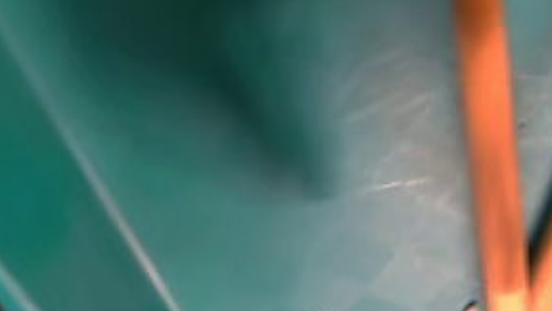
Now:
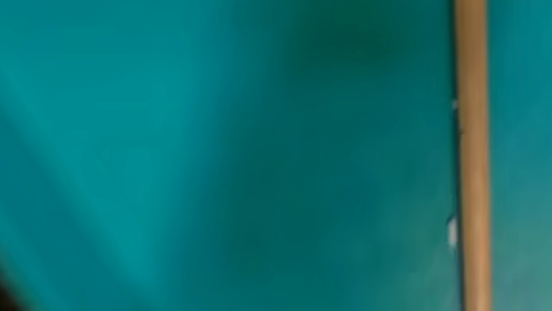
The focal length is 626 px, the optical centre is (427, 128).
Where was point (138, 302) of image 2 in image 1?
[68, 97]
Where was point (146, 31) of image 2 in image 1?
out of view
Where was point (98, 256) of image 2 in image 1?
[0, 5]
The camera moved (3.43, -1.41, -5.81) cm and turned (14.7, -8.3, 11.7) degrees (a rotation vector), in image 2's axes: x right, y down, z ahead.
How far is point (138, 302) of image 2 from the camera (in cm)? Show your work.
In image 1: (68, 97)
Lens distortion: small
Without the rotation = (68, 97) rotated by (-14.7, 8.3, -11.7) degrees = (187, 318)
Parallax in x = 187 - 138 = 49 px
Pixels from centre = 187 - 427 = -240 px
Depth = (focal length · move right - pixels from centre · move ahead) / parallax = (626 · 3.43 - (-240) · (-5.81)) / 49 = (2147.18 - 1394.4) / 49 = 752.78 / 49 = 15.4 cm
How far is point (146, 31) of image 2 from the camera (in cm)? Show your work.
In image 1: out of view, so can't triangulate
Estimated depth ≈ 13.0 cm
